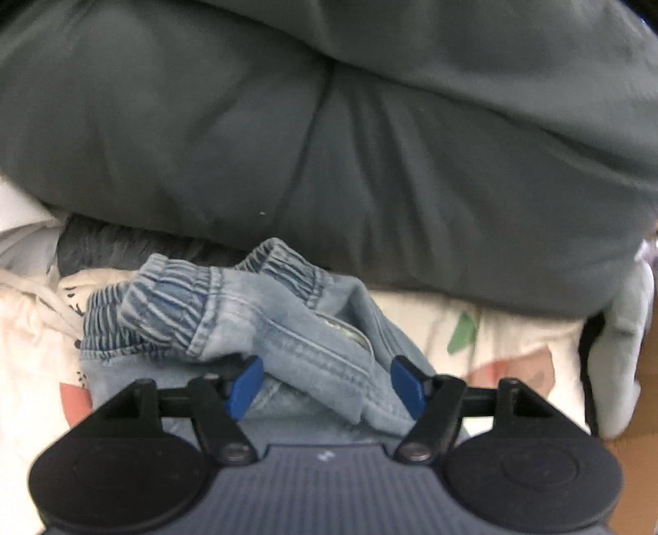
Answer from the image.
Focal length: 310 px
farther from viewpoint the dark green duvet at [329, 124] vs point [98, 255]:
Point [98, 255]
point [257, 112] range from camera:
0.152 m
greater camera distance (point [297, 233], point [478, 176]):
Point [297, 233]
